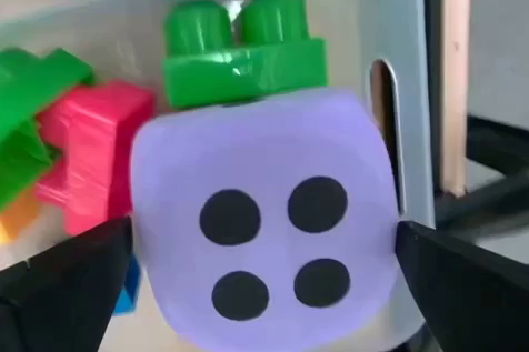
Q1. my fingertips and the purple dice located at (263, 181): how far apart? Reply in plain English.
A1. 1.7 centimeters away.

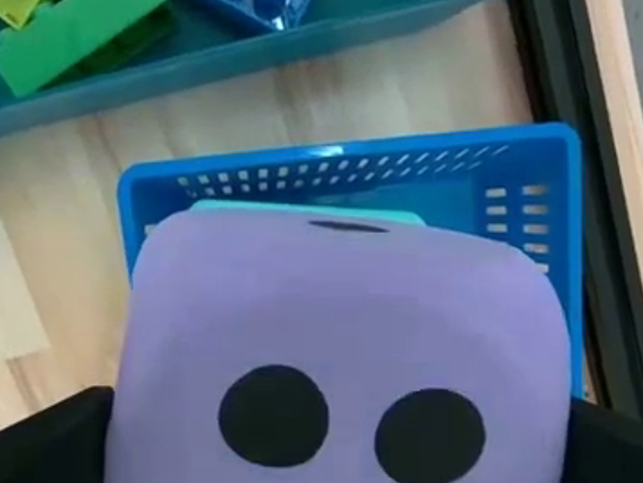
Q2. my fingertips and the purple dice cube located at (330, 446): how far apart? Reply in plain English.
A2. 1.7 centimeters away.

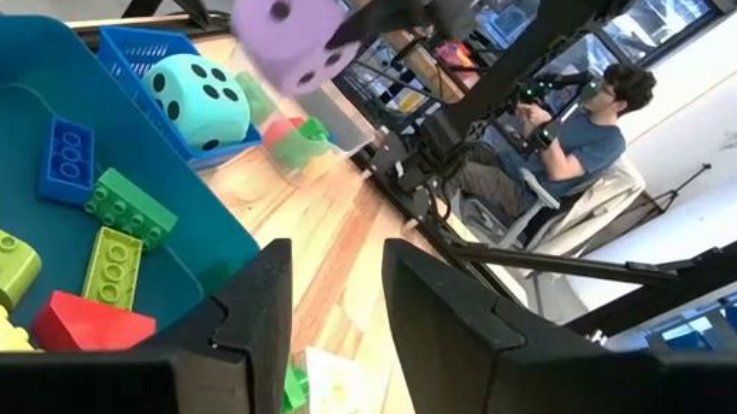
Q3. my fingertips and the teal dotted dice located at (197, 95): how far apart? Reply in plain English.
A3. 32.0 centimeters away.

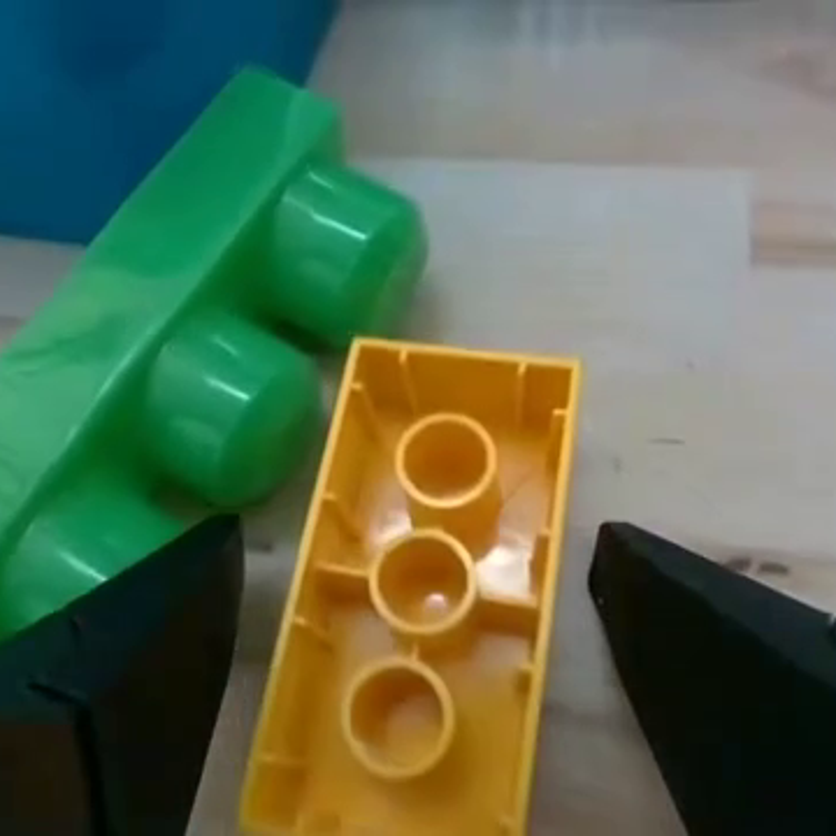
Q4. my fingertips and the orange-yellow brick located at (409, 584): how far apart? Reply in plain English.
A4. 1.2 centimeters away.

